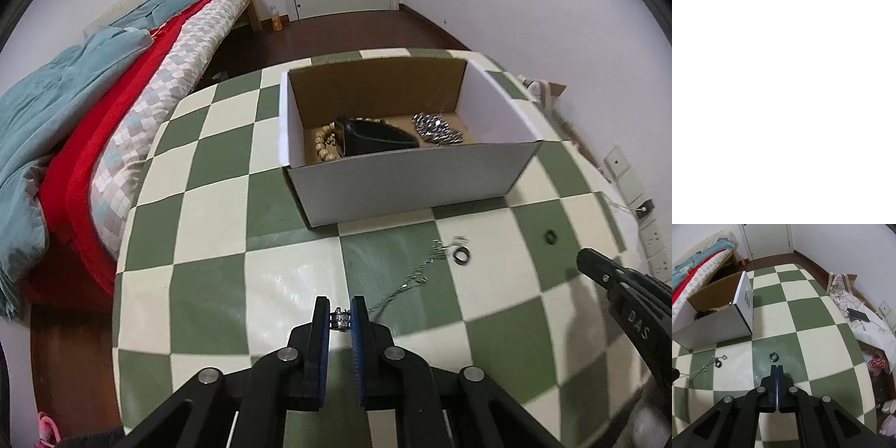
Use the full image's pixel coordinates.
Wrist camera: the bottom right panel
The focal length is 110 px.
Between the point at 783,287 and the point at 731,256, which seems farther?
the point at 731,256

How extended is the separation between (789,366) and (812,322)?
89 millimetres

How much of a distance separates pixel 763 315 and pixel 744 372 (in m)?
0.114

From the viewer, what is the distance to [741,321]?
5.89 inches

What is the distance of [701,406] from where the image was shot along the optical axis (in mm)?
113

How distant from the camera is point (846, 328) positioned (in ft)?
0.571

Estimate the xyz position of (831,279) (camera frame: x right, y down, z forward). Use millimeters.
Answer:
(304, -361, 557)

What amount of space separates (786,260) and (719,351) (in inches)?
74.88

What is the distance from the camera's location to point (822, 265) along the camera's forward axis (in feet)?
3.469

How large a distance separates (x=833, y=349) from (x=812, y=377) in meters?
0.057

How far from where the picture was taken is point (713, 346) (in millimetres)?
177

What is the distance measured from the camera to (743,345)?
0.173 metres

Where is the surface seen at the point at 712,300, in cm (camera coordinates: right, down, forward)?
(-18.2, -9.5, 21.6)

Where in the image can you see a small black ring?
[773, 357]

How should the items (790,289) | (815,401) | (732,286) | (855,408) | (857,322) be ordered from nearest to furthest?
(815,401) → (855,408) → (732,286) → (790,289) → (857,322)

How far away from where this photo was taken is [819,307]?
205 millimetres

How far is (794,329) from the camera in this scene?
18.1cm

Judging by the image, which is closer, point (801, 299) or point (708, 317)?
point (708, 317)

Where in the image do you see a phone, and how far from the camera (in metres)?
[858, 315], 0.493 metres
